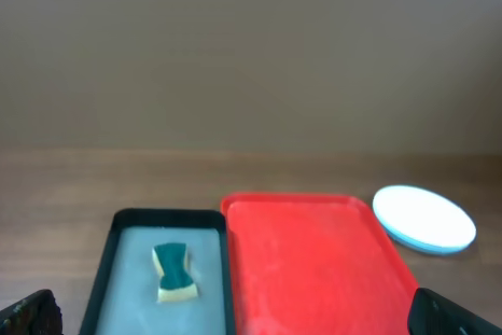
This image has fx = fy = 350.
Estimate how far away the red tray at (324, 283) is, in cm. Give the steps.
Real span ≈ 28.9 cm
Edges: (233, 287), (416, 282)
Span in the image = √((416 - 233)² + (287 - 282)²) = 183 px
Depth = focal length · real span / span in the image = 350 · 28.9 / 183 = 55.3 cm
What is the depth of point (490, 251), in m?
0.645
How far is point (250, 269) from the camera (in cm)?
55.6
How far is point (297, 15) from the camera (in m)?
0.698
